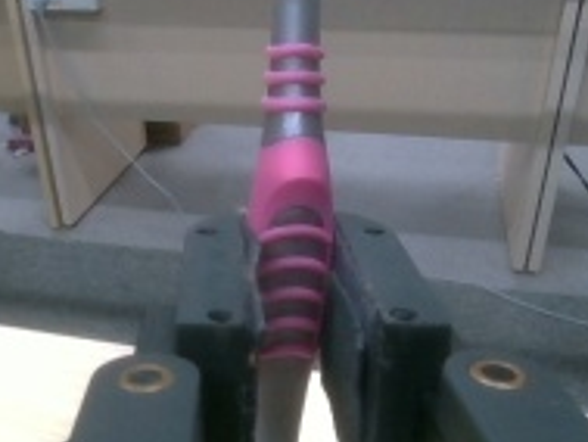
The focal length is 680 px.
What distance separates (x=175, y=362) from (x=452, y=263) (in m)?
1.680

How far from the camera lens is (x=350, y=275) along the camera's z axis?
0.089 m

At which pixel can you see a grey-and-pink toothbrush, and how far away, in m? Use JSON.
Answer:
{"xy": [290, 238], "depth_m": 0.096}

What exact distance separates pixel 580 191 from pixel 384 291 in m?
2.100

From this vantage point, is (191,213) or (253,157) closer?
(191,213)

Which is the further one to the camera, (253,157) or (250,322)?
(253,157)

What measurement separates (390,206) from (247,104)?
0.584 meters

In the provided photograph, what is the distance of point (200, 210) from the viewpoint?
189.6 cm

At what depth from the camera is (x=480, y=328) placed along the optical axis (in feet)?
4.915

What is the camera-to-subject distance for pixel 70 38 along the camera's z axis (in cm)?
154.2

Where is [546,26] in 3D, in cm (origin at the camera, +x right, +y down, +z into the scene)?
(48.6, -38.0, 137.8)

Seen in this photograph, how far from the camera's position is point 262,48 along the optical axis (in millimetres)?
1485

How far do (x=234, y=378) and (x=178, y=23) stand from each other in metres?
1.499

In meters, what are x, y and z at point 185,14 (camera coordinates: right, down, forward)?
(-0.242, -0.454, 1.469)

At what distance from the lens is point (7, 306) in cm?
152.2

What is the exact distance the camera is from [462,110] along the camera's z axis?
149.2 centimetres

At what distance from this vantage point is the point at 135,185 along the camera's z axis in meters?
2.021
